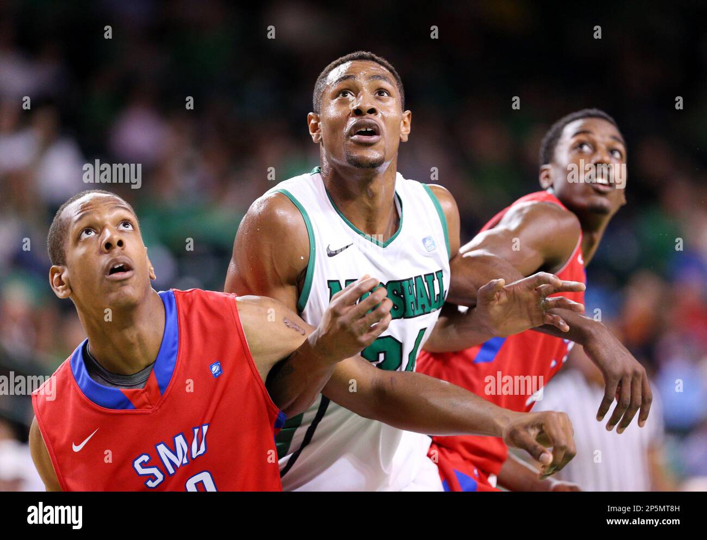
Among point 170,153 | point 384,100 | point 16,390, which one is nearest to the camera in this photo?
point 384,100

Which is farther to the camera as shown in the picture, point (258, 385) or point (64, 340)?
point (64, 340)

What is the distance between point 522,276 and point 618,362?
0.59 meters

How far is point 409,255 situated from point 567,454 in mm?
1002

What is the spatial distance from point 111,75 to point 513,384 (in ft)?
10.9

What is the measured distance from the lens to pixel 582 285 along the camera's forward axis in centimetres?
224

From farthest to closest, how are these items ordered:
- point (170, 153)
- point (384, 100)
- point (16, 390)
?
point (170, 153)
point (16, 390)
point (384, 100)

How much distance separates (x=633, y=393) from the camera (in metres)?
2.41

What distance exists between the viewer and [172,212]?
4605mm

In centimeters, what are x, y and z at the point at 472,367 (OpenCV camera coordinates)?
(48, 40, 311)

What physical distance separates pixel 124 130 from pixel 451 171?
2118mm

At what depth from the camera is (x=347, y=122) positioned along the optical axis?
259 cm

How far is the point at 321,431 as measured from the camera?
8.79ft

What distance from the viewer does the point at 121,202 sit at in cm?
229

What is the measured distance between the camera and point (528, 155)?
16.7 feet

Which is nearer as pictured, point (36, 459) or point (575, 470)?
point (36, 459)

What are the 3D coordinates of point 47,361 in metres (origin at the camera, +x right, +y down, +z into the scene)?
(-1.59, 0.47, 3.95)

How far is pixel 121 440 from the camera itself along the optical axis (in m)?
2.15

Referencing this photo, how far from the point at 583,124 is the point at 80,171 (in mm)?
2899

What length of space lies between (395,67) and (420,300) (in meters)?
2.82

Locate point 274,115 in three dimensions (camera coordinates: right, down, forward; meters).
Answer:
(-0.52, -1.03, 5.05)

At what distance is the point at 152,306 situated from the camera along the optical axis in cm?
223

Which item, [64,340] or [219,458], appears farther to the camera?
[64,340]
